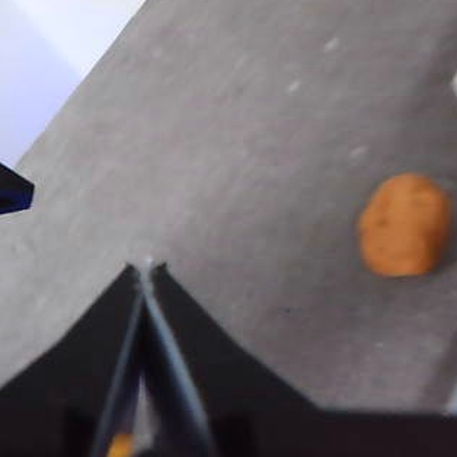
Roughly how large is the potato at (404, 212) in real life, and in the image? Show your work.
True span ≈ 8.5 cm
Endpoints: (404, 172), (404, 277)
Apparent span = 277 − 172 = 105 px
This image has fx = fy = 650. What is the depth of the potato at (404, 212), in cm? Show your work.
Depth = focal length × true span / apparent span = 650 × 8.5 / 105 = 52.6 cm
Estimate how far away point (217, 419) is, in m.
0.072
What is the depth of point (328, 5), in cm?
82.1
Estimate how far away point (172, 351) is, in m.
0.093
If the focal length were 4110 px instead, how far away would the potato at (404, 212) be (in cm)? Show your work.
Depth = focal length × true span / apparent span = 4110 × 8.5 / 105 = 332.7 cm
